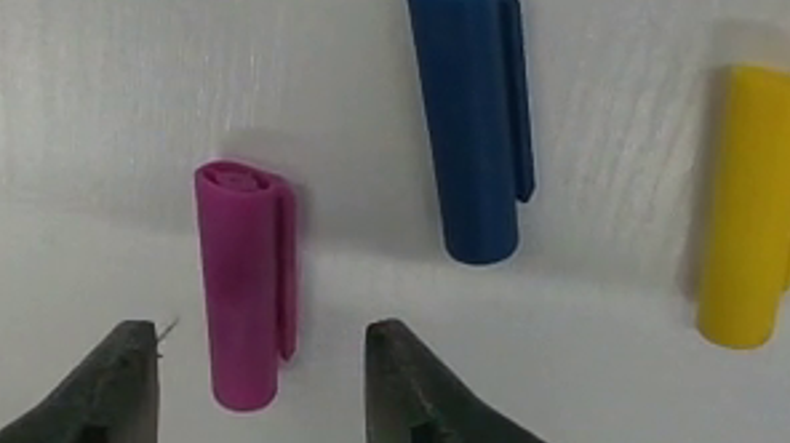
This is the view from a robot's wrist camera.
Tell me whether the blue cap at column 468, row 28 is left or right of the yellow cap at column 775, row 121 in the image.
Options: right | left
left
Which horizontal direction does the blue cap at column 468, row 28 take toward the purple cap at column 246, row 209 in this image, right or left?
Options: right | left
left
Taking the yellow cap at column 775, row 121 as the starting point, is the purple cap at column 246, row 209 up or down in the frame?
Options: down | up
down
In the robot's view, is the purple cap at column 246, row 209 narrower than 3 centimeters?
Options: No | Yes
Yes
